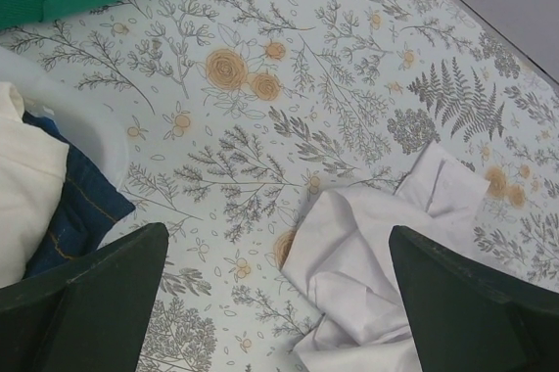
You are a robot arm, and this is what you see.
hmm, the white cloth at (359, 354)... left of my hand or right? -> right
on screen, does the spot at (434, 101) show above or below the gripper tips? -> above
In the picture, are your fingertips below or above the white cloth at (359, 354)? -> above
